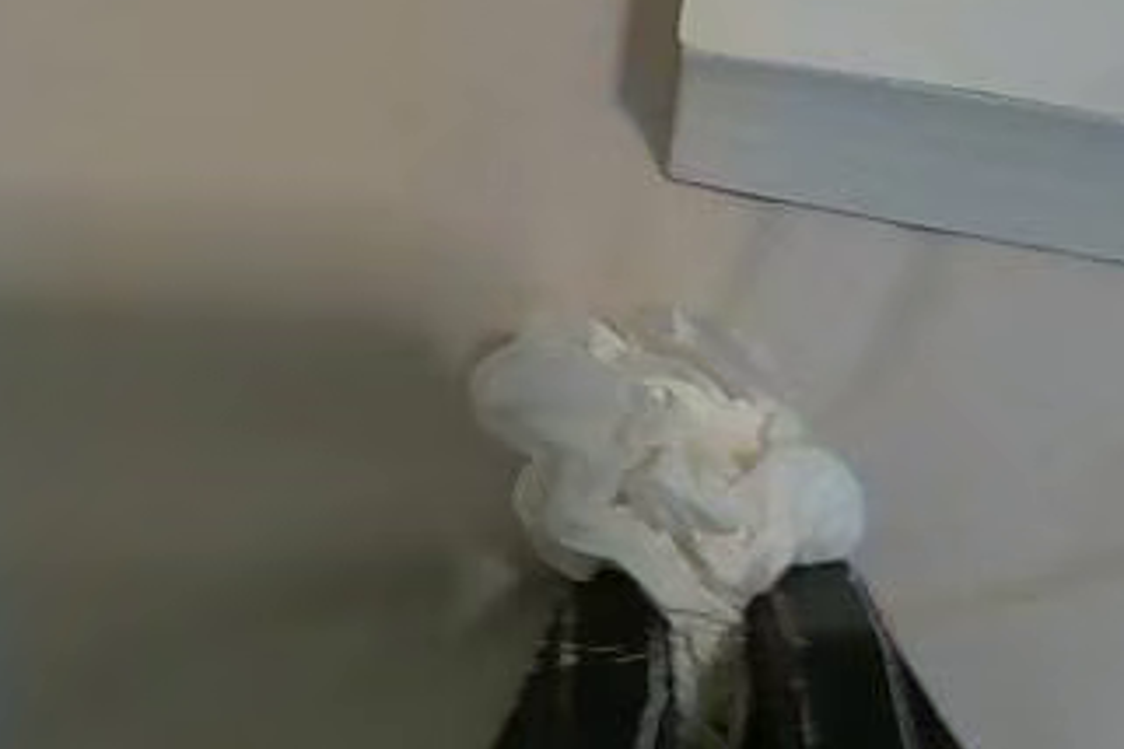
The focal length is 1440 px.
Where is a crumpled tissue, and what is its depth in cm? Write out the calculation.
Pixel: (667, 456)
Endpoints: (513, 336), (768, 591)
Apparent size = sqrt((768 - 513)^2 + (591 - 336)^2) = 361 px
Actual size ≈ 2.3 cm
Depth = focal length * actual size / apparent size = 1440 * 2.3 / 361 = 9.2 cm
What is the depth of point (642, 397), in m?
0.093
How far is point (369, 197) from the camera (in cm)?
11.9
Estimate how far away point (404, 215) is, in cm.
11.8
